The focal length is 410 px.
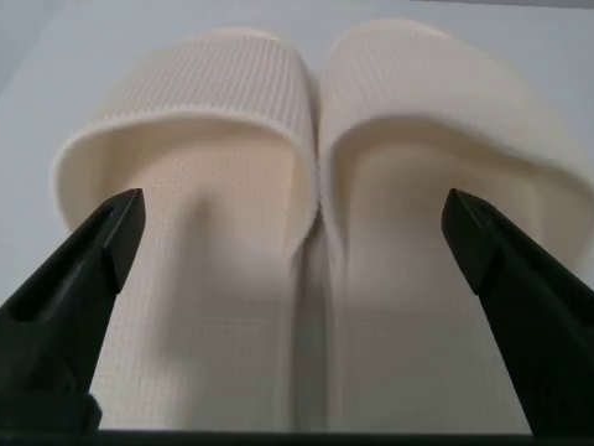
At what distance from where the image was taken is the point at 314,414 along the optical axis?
14.2 cm

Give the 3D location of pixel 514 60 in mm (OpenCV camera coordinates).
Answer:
(126, -95, 246)

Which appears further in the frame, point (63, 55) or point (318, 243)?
point (63, 55)

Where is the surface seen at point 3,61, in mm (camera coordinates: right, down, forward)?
(-256, -141, 335)

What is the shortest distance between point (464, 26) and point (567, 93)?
73mm

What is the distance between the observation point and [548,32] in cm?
26.0

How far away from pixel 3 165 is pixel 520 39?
0.304 m

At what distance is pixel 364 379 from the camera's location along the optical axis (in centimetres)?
14.3

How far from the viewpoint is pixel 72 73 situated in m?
0.232

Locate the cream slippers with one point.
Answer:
[209,259]

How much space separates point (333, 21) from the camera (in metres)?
0.262

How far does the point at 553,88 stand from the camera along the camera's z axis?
0.768ft

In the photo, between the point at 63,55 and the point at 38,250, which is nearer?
the point at 38,250

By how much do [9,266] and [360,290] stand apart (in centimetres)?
15.1

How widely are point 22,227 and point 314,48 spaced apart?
0.187 meters

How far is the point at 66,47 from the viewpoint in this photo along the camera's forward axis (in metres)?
0.243

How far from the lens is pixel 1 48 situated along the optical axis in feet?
1.066

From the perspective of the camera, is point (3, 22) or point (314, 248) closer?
point (314, 248)
